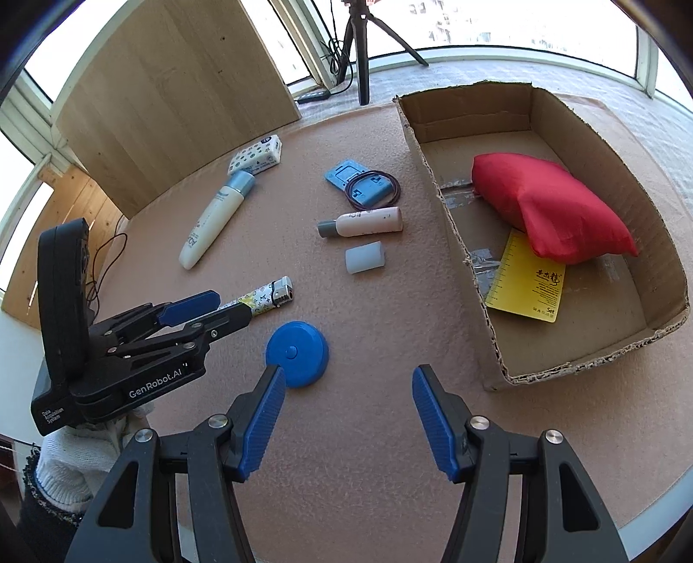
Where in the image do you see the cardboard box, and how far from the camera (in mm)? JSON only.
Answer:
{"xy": [450, 225], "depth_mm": 131}

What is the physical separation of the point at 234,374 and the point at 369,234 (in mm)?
168

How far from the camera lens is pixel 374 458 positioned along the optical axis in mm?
151

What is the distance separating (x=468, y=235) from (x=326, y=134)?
9.65 inches

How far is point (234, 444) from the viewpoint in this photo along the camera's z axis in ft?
0.216

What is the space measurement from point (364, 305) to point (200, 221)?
9.30 inches

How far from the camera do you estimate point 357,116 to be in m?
0.308

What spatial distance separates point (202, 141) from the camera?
37.8 cm

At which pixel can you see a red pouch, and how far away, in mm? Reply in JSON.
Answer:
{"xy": [550, 207], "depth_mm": 114}

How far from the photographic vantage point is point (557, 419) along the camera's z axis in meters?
0.119

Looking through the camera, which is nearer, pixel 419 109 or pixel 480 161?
pixel 480 161

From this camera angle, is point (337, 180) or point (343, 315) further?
point (337, 180)

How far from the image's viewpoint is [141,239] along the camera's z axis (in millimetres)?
417

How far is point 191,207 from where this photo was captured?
36.7 centimetres

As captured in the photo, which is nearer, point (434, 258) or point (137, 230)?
point (434, 258)

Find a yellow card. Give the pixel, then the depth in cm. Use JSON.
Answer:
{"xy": [526, 285], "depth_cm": 14.6}

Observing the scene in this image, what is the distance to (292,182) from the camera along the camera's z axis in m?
0.288

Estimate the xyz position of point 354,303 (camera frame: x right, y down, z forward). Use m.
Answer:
(0.005, 0.002, 0.200)

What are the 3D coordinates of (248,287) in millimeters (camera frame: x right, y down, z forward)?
(-95, -13, 245)

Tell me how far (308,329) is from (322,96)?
1.376 ft
